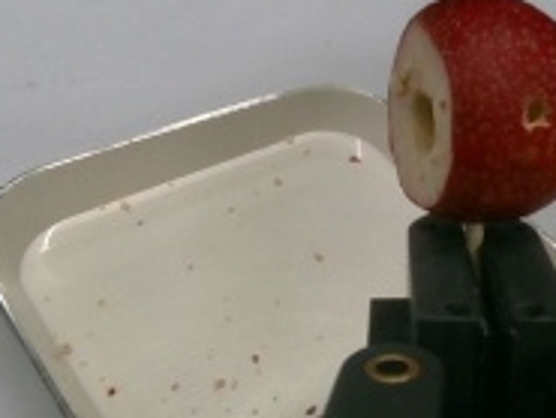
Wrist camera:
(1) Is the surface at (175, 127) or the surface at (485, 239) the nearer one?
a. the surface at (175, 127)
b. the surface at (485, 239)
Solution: b
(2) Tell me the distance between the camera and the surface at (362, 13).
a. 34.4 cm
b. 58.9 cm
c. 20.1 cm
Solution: a
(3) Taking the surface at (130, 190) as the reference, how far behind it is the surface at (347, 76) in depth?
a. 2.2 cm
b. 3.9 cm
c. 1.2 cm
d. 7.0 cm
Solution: d
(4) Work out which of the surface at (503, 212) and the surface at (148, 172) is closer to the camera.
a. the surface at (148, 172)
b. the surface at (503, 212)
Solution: b
